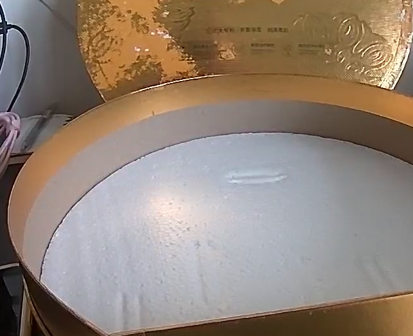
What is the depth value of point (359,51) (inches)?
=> 19.5 in.
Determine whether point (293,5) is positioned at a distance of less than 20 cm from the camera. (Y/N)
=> N.
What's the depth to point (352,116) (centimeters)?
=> It's about 46.1 cm away.
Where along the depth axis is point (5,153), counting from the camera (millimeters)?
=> Estimated at 474 mm.
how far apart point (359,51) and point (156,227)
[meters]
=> Roughly 0.296 m in a straight line.
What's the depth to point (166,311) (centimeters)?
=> 28.3 cm from the camera.
